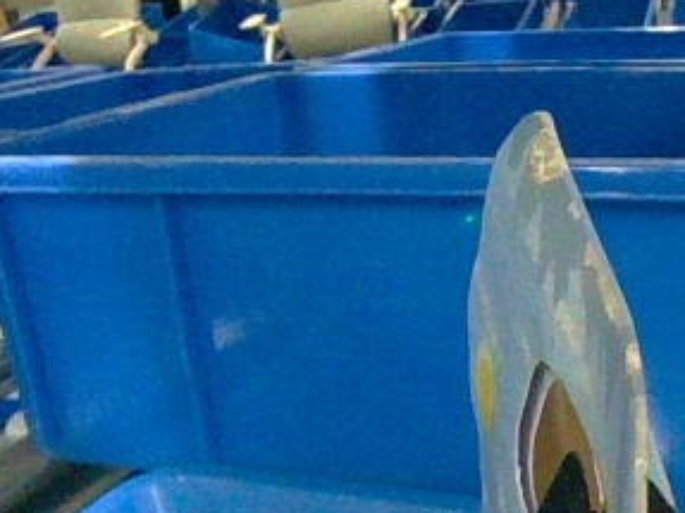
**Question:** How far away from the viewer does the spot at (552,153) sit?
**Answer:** 12.7 cm

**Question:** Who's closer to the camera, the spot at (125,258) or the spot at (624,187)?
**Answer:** the spot at (624,187)

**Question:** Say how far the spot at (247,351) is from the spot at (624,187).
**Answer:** 20.2 cm

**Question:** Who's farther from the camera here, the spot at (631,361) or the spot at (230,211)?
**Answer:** the spot at (230,211)

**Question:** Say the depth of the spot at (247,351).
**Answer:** 47.2 cm

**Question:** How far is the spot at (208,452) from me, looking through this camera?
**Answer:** 50.1 cm

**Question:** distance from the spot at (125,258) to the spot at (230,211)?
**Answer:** 6.7 cm

